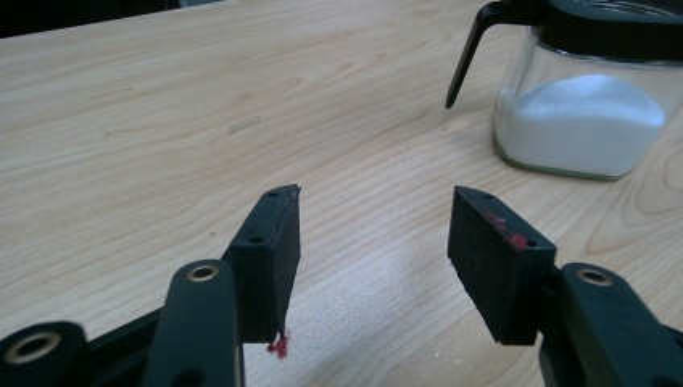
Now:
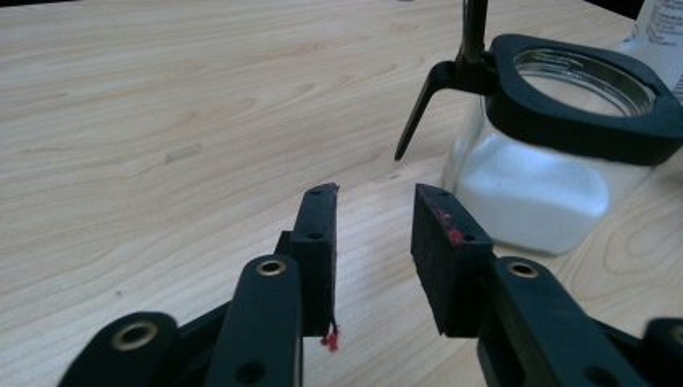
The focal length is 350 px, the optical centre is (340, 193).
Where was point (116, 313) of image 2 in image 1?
[214, 249]
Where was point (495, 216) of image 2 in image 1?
[552, 143]
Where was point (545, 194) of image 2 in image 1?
[602, 110]
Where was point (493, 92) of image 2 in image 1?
[544, 20]
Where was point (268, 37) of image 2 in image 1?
[301, 30]
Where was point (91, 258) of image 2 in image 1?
[181, 209]
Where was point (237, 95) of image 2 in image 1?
[284, 77]
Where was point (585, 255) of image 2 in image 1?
[644, 178]
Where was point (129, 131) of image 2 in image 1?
[193, 111]
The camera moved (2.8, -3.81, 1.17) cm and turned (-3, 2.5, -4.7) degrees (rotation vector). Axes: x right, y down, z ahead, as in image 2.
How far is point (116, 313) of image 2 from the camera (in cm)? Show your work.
In image 1: (214, 249)
Lens distortion: small
Without the rotation = (214, 249) rotated by (3, -2.5, 4.7) degrees = (194, 220)
Parallax in y = 220 − 313 = -93 px
Pixels from centre = 220 − 193 = 27 px
Depth = (focal length × move down − pixels from centre × move ahead) / parallax = (350 × (-3.81) − 27 × 1.17) / (-93) = (-1333.5 − 31.59) / (-93) = -1365.09 / (-93) = 14.7 cm
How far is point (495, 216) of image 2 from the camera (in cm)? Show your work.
In image 1: (552, 143)
Lens distortion: small
Without the rotation = (552, 143) rotated by (3, -2.5, 4.7) degrees = (537, 142)
Parallax in y = 142 − 216 = -74 px
Pixels from centre = 142 − 193 = -51 px
Depth = (focal length × move down − pixels from centre × move ahead) / parallax = (350 × (-3.81) − (-51) × 1.17) / (-74) = (-1333.5 − (-59.67)) / (-74) = -1273.83 / (-74) = 17.2 cm
